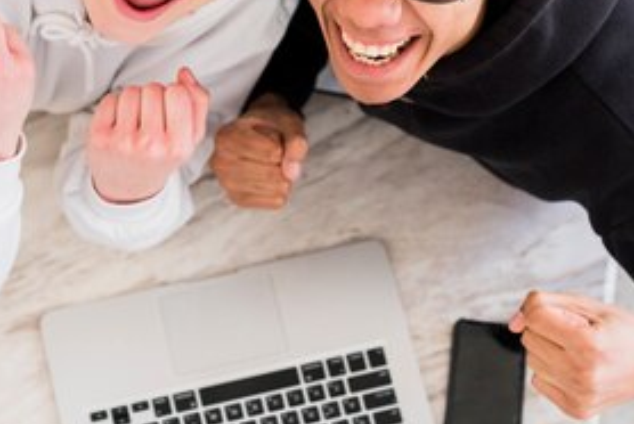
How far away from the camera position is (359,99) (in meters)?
1.31

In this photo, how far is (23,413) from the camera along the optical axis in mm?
1387

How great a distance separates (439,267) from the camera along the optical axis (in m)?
1.47

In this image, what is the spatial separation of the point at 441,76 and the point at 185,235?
0.35 m

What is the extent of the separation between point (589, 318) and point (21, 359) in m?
0.59

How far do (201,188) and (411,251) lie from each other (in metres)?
0.24

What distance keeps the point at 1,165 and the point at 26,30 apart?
0.62 feet

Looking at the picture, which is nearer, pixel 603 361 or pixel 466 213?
pixel 603 361

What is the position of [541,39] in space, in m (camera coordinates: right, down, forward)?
(0.21, -0.16, 1.24)

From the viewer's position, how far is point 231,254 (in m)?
1.46

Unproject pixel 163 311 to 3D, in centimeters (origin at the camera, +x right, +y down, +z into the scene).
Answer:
(-17, 11, 143)

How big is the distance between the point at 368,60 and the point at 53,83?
1.19 ft

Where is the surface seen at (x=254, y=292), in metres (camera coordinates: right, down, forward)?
(-0.07, 0.09, 1.44)

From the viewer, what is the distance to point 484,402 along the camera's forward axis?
1.42 m

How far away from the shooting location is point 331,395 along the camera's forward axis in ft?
4.64

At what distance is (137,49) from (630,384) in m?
0.61

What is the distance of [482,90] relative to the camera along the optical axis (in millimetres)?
1294

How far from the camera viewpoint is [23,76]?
3.82ft

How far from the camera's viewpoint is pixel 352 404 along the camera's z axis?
1.41 m
